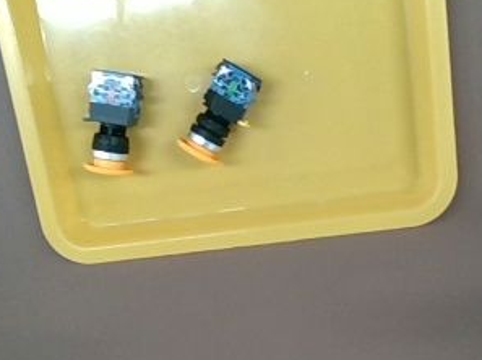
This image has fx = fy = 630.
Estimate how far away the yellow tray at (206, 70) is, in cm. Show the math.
Physical span ≈ 33.4 cm
Endpoints: (13, 103), (445, 31)
Apparent span = sqrt((445 - 13)^2 + (103 - 31)^2) = 438 px
Depth = focal length * physical span / apparent span = 630 * 33.4 / 438 = 48.0 cm
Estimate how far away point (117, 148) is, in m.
0.494
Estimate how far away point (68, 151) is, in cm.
52.5
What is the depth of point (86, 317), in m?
0.560
